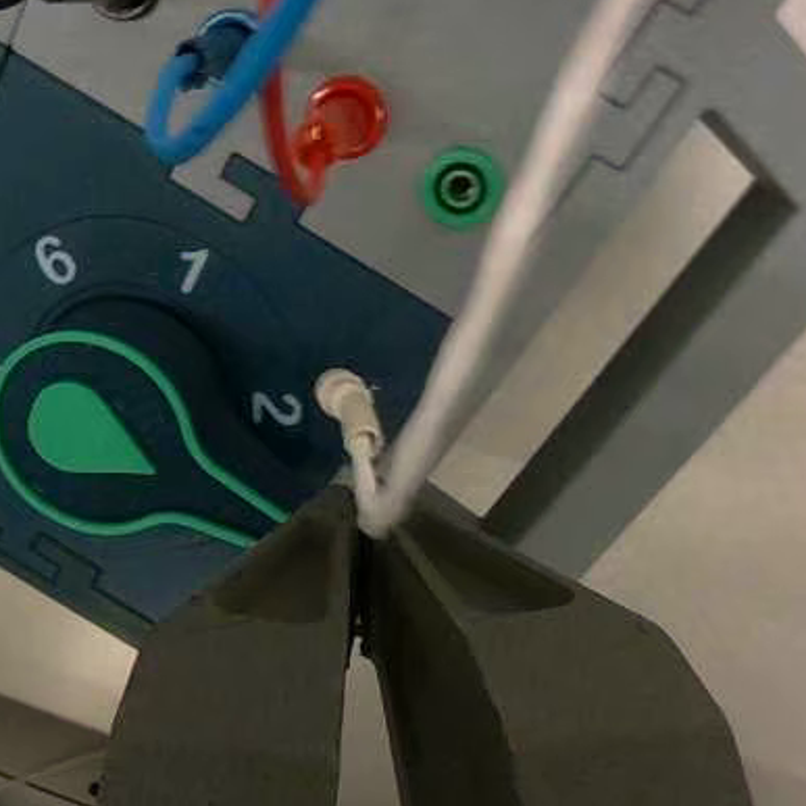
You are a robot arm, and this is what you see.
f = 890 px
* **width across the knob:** 44 mm
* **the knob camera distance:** 163 mm
